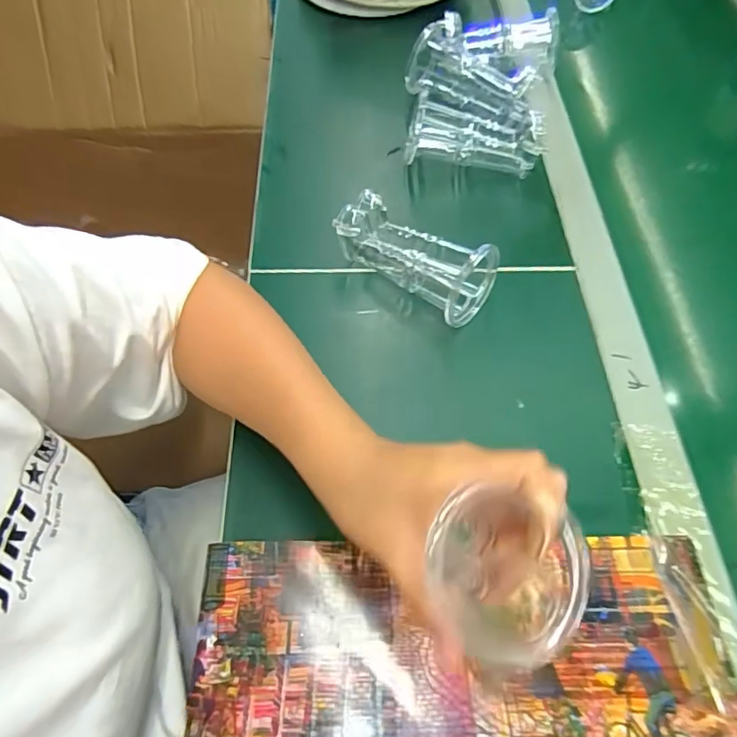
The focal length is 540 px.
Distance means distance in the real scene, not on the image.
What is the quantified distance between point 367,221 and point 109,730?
394 millimetres

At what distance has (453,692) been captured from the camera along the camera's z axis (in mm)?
322

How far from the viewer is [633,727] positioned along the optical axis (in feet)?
1.035

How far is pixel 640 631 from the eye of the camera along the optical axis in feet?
1.122

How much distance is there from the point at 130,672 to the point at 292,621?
94 millimetres

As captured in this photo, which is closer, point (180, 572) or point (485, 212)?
point (180, 572)

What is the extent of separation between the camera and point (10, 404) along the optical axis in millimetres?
264

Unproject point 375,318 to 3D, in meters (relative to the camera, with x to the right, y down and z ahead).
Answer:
(0.006, -0.043, 0.466)

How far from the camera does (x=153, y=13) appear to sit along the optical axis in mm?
738

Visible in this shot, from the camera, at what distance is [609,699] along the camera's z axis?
0.322 meters

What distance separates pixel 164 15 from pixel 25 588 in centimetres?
76.4

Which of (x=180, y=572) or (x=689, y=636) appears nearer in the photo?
(x=689, y=636)

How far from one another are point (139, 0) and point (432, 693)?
873 mm

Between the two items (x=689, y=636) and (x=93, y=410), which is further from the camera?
(x=93, y=410)

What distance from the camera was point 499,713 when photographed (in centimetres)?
31.8

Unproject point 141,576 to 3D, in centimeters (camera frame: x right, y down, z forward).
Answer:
(-13.9, 12.7, 33.2)

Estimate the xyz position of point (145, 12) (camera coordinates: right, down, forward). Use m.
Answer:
(-0.304, -0.486, 0.739)

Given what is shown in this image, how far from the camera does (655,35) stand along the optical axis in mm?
1188

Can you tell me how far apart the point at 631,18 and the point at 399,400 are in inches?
47.12

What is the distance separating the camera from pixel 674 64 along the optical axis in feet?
4.026

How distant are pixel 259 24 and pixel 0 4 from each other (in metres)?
0.367

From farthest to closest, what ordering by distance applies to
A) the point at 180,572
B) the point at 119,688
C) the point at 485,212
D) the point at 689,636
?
the point at 485,212
the point at 180,572
the point at 689,636
the point at 119,688

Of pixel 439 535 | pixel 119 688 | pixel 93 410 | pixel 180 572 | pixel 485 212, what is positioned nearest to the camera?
pixel 439 535
